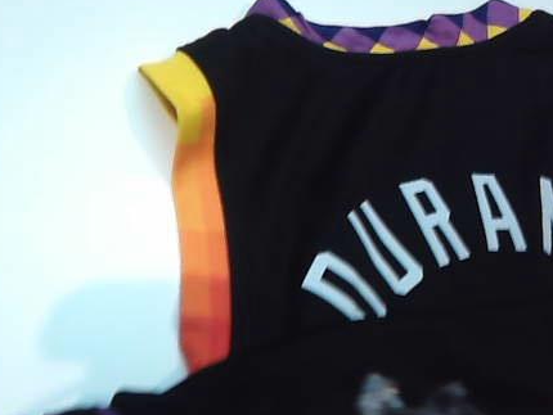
the spot at <509, 99> distance from viewpoint	336 mm
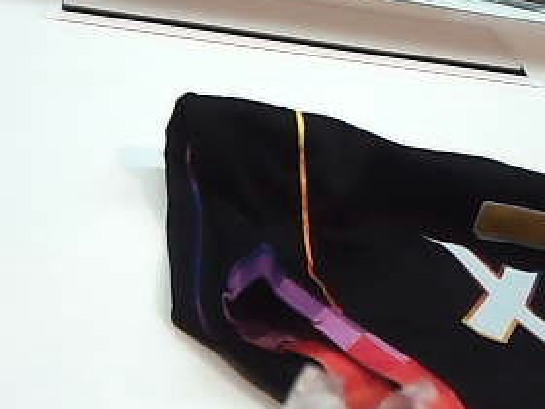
the spot at <341, 365> distance from viewpoint	349 mm
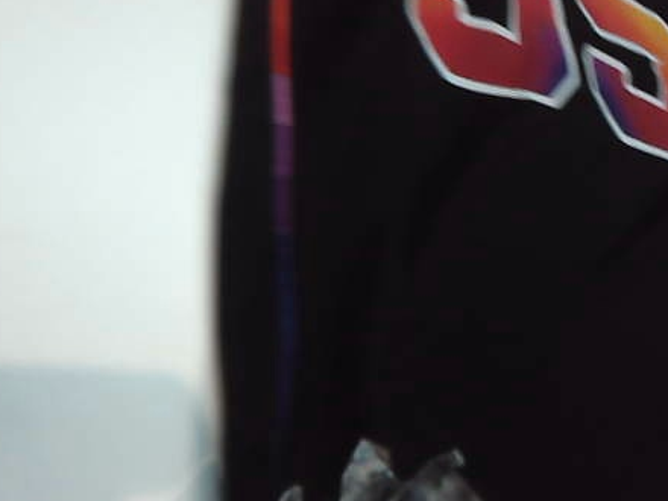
the spot at <591, 223> distance from viewpoint	297 mm
